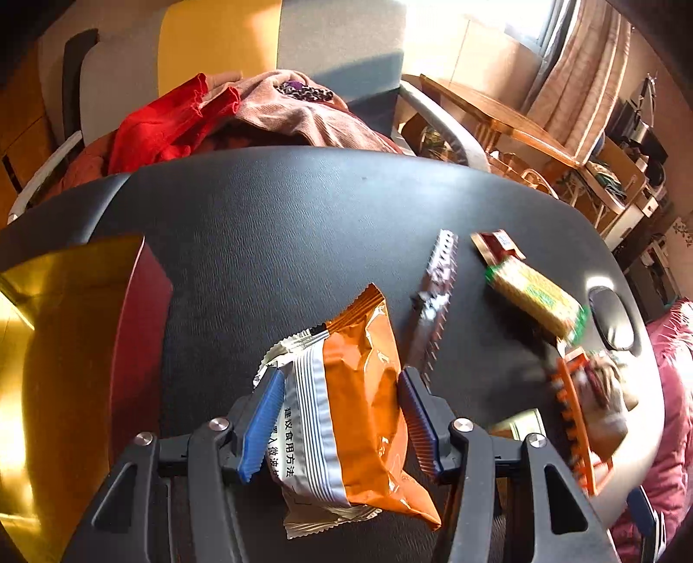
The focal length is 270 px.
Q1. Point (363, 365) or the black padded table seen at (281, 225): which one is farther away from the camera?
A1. The black padded table seen at (281, 225)

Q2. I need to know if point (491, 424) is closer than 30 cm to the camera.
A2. Yes

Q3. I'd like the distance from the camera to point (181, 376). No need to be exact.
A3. About 15 cm

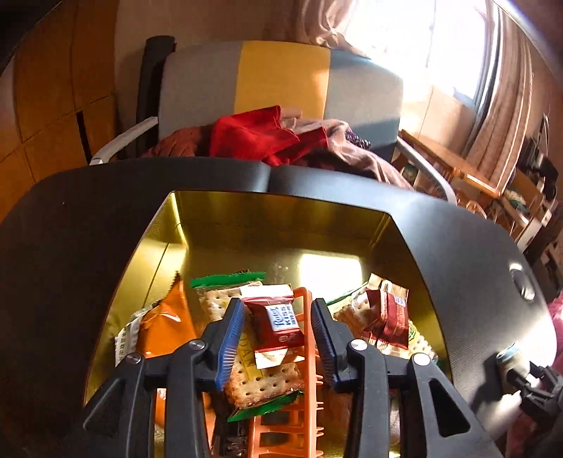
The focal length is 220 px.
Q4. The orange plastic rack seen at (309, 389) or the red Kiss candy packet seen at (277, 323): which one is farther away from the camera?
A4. The red Kiss candy packet

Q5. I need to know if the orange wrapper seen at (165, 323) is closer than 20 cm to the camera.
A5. Yes

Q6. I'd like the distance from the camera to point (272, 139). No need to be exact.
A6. About 58 cm

